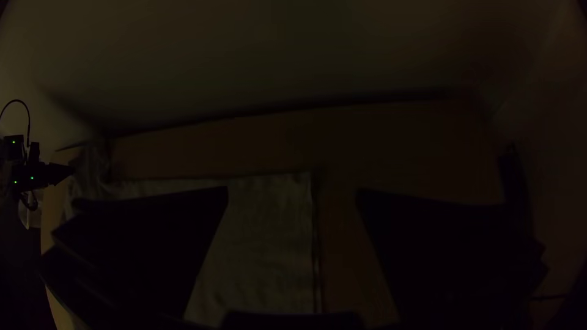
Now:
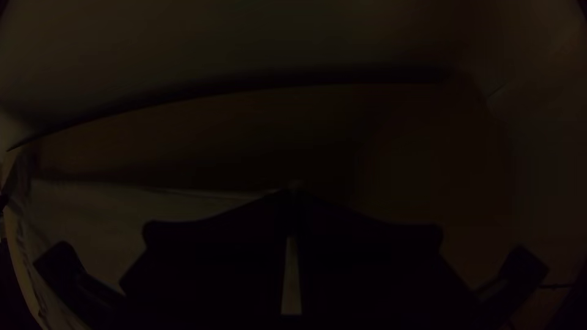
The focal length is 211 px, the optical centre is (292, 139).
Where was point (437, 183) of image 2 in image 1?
[424, 170]
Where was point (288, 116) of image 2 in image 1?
[316, 126]
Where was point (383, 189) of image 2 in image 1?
[379, 172]
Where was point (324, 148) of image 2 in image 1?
[339, 145]
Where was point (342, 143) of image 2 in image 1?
[351, 142]
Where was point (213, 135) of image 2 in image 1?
[268, 138]
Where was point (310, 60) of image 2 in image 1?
[331, 91]
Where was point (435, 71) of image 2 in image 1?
[428, 90]
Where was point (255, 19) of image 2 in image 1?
[294, 66]
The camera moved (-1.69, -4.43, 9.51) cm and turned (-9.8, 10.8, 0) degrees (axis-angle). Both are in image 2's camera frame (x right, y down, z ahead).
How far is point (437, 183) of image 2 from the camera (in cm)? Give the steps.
Match in image 1: (424, 170)
Lens distortion: too large to triangulate
Depth ≈ 16.4 cm
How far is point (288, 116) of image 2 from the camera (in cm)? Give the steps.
Match in image 1: (316, 126)
Lens distortion: small
Without the rotation = (316, 126) rotated by (9.8, -10.8, 0) degrees = (276, 89)
Parallax in y = 89 - 116 = -27 px
Pixels from centre = 89 - 139 = -50 px
Depth = (focal length * move down - pixels from centre * move ahead) / parallax = (211 * (-4.43) - (-50) * 9.51) / (-27) = (-934.73 - (-475.5)) / (-27) = -459.23 / (-27) = 17.0 cm
